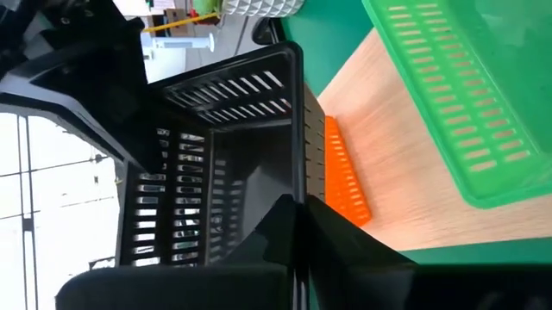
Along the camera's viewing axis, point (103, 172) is 270.4 cm out.
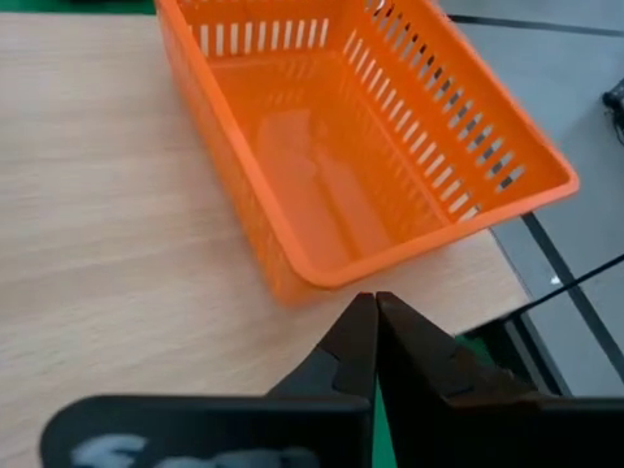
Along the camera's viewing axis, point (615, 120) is 193.7 cm out.
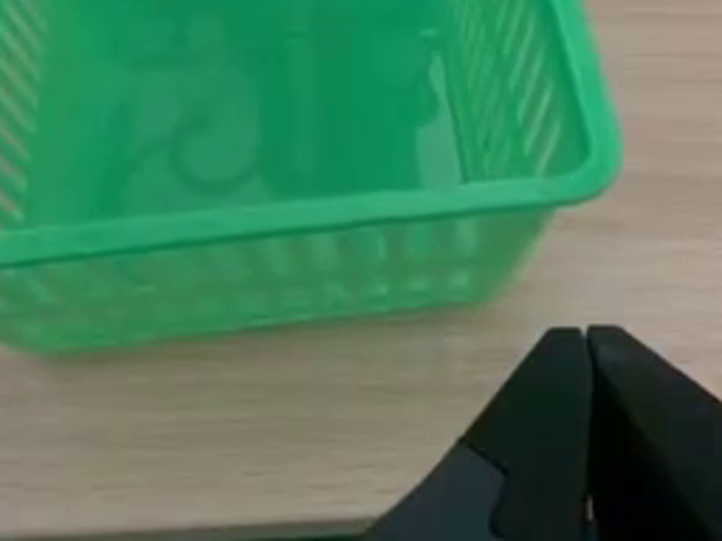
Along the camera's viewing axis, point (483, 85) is 18.3 cm out.
